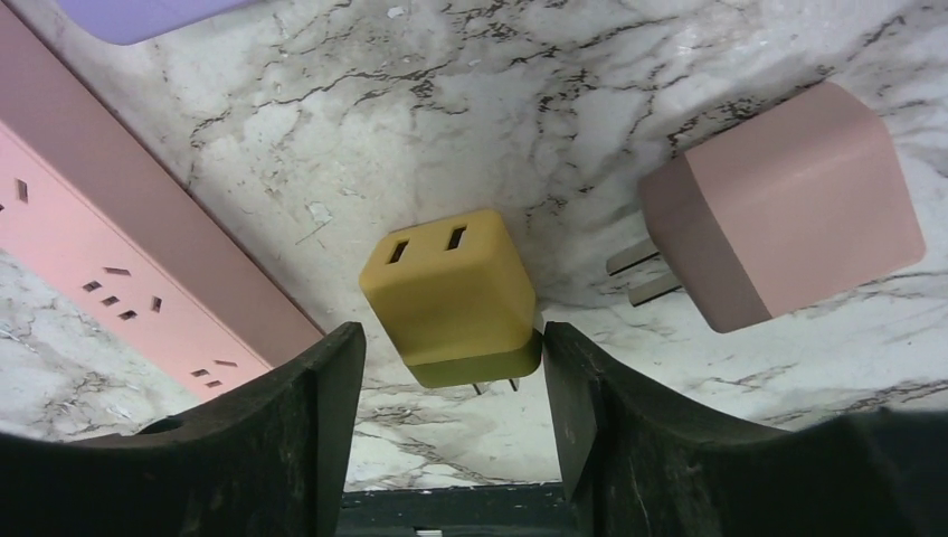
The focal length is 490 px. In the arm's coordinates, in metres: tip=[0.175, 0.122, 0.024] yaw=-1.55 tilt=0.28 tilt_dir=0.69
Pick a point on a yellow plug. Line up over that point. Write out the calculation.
Yellow plug: pixel (445, 285)
Spot straight below the gripper: (455, 331)
Gap right in the picture ≈ 0.000 m
Gap up in the picture ≈ 0.027 m
Picture right, in the arm's axes = (cos(yaw), sin(yaw)) = (cos(-1.55), sin(-1.55)) = (0.021, -1.000)
Picture up, in the arm's axes = (-sin(yaw), cos(yaw)) = (1.000, 0.021)
Move = gap right × picture right + gap up × picture up = 0.000 × (0.021, -1.000) + 0.027 × (1.000, 0.021) = (0.027, 0.001) m
Target = tip + move = (0.175, 0.122) + (0.027, 0.001) = (0.202, 0.123) m
Distance to move = √(0.027² + 0.001²) = 0.027 m
Already lined up (within 0.02 m)? 0.027 ≥ 0.02, so no
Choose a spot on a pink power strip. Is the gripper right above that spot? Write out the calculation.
Pink power strip: pixel (106, 228)
Spot straight below the gripper: (455, 331)
Gap right in the picture ≈ -0.089 m
Gap up in the picture ≈ 0.038 m
Picture right, in the arm's axes = (cos(yaw), sin(yaw)) = (cos(-1.55), sin(-1.55)) = (0.021, -1.000)
Picture up, in the arm's axes = (-sin(yaw), cos(yaw)) = (1.000, 0.021)
Move = gap right × picture right + gap up × picture up = -0.089 × (0.021, -1.000) + 0.038 × (1.000, 0.021) = (0.036, 0.090) m
Target = tip + move = (0.175, 0.122) + (0.036, 0.090) = (0.211, 0.212) m
Distance to move = √(0.036² + 0.090²) = 0.097 m
Lined up (within 0.02 m)? 0.097 ≥ 0.02, so no
